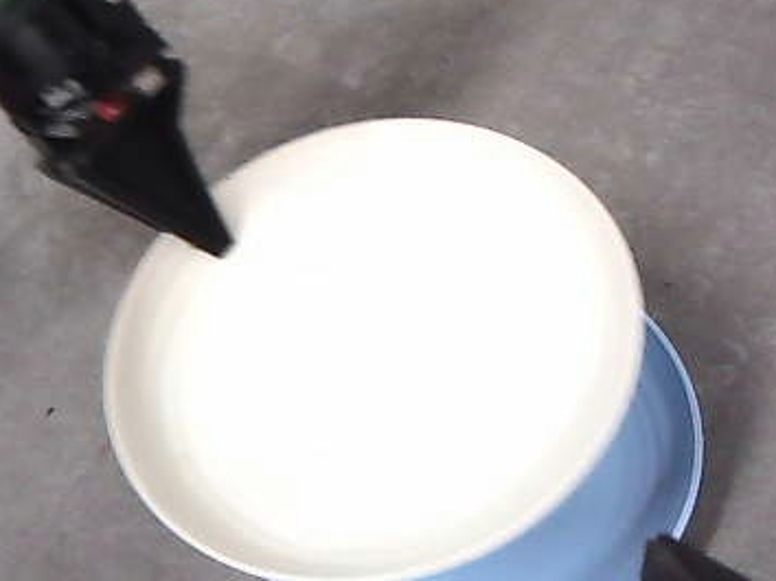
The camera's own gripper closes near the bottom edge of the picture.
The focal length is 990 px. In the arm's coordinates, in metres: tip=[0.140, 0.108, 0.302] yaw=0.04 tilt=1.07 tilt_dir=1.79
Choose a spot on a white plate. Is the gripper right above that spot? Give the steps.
White plate: at (382, 347)
Where the gripper would land: below the picture
Gap right in the picture ≈ -0.018 m
Gap up in the picture ≈ 0.179 m
Picture right, in the arm's axes = (cos(yaw), sin(yaw)) = (cos(0.04), sin(0.04)) = (0.999, 0.040)
Picture up, in the arm's axes = (-sin(yaw), cos(yaw)) = (-0.040, 0.999)
Move = gap right × picture right + gap up × picture up = -0.018 × (0.999, 0.040) + 0.179 × (-0.040, 0.999) = (-0.025, 0.178) m
New position = tip + move = (0.140, 0.108) + (-0.025, 0.178) = (0.115, 0.286) m
Distance to move = √((-0.025)² + 0.178²) = 0.180 m
Lined up (within 0.02 m)? 0.180 ≥ 0.02, so no
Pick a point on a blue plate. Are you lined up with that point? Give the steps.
Blue plate: at (590, 566)
Where the gripper would land: below the picture
Gap right in the picture ≈ 0.044 m
Gap up in the picture ≈ 0.121 m
Picture right, in the arm's axes = (cos(yaw), sin(yaw)) = (cos(0.04), sin(0.04)) = (0.999, 0.040)
Picture up, in the arm's axes = (-sin(yaw), cos(yaw)) = (-0.040, 0.999)
Move = gap right × picture right + gap up × picture up = 0.044 × (0.999, 0.040) + 0.121 × (-0.040, 0.999) = (0.039, 0.123) m
New position = tip + move = (0.140, 0.108) + (0.039, 0.123) = (0.179, 0.231) m
Distance to move = √(0.039² + 0.123²) = 0.129 m
Lined up (within 0.02 m)? 0.129 ≥ 0.02, so no
